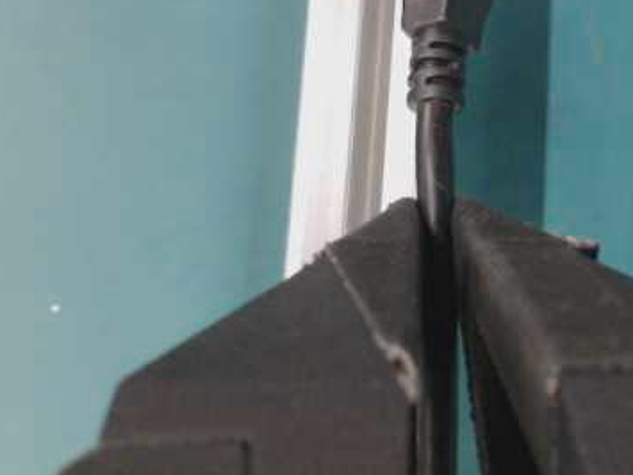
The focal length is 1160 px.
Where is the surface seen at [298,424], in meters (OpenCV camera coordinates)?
(-0.001, 0.012, 0.074)

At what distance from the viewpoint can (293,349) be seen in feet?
0.288

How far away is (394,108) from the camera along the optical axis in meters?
0.236

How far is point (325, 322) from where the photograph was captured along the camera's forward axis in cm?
9.6

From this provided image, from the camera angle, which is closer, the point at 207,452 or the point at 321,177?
the point at 207,452

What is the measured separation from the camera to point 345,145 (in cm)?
23.5

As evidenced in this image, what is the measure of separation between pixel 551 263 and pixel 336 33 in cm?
13.6

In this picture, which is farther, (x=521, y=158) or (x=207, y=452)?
(x=521, y=158)

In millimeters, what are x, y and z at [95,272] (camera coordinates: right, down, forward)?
(-46, 7, 244)

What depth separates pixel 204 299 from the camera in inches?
9.48

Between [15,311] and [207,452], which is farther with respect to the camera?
[15,311]

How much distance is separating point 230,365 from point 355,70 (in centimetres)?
16.1

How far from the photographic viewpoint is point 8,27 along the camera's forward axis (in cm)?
25.9

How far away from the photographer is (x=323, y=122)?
23.6 centimetres

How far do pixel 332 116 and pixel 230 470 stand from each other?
17.1cm

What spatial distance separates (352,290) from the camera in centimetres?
10.7

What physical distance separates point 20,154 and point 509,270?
163 mm

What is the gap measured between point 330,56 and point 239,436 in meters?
0.173

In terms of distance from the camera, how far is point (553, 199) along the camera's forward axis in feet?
0.794

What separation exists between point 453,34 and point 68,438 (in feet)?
0.406

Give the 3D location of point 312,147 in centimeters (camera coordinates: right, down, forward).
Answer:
(-0.1, -1.8, 23.6)
